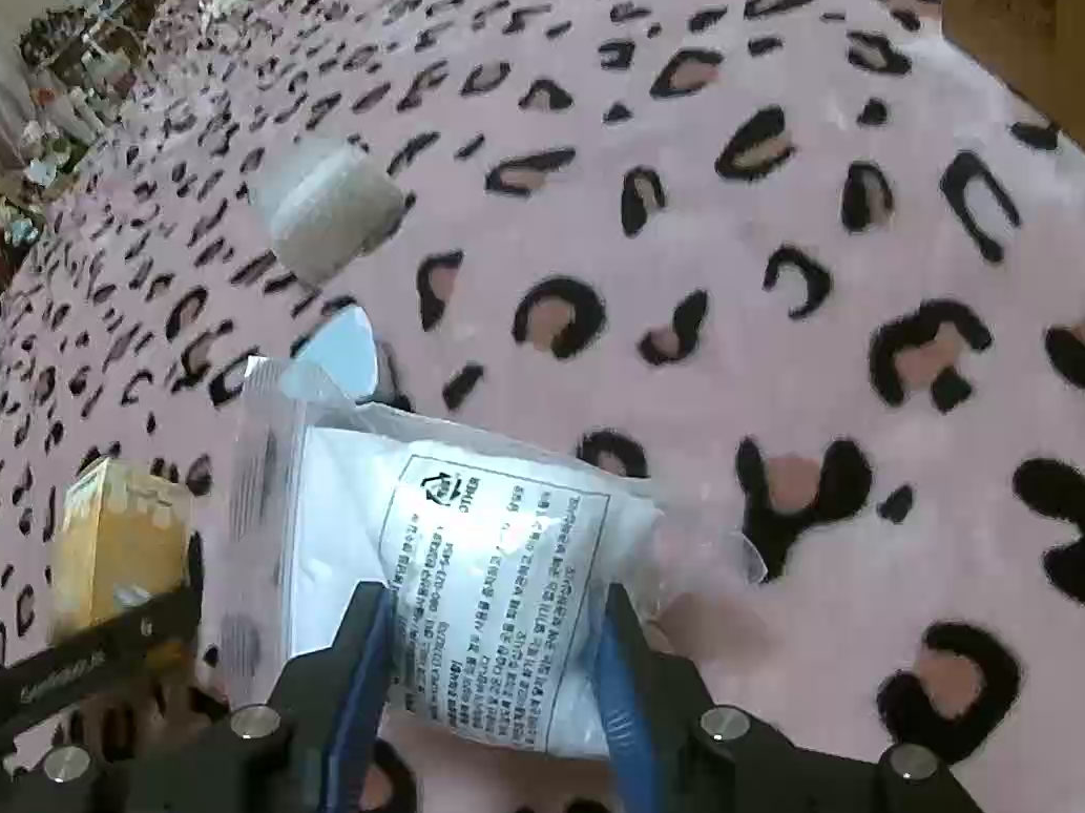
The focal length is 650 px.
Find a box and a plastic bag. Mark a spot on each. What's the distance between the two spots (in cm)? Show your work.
Box: pixel (123, 534), depth ~ 22.5 cm
Plastic bag: pixel (497, 543), depth ~ 11.0 cm
Difference across the image ~ 14.8 cm
Depth difference = 22.5 - 11.0 = 11.5 cm
Total distance = sqrt(difference across the image**2 + depth difference**2) = sqrt(14.8**2 + 11.5**2) = 18.7 cm
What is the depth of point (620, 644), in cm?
9.4
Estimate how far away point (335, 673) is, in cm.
8.6
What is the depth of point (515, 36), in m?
0.328
